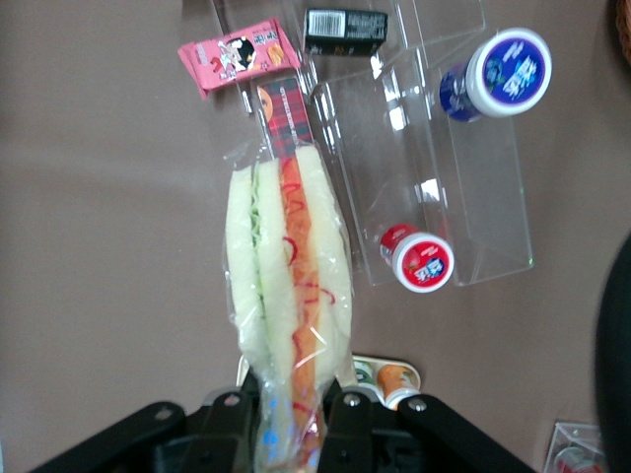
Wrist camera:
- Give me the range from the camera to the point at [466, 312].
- 21.6 in.
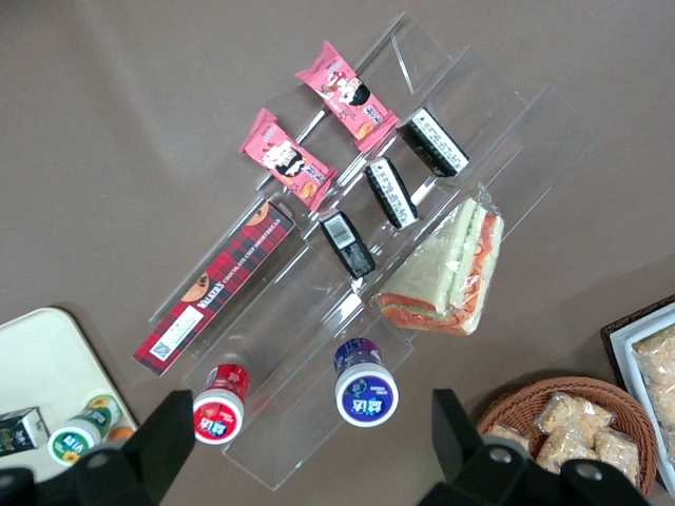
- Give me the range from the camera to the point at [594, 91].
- 21.6 in.
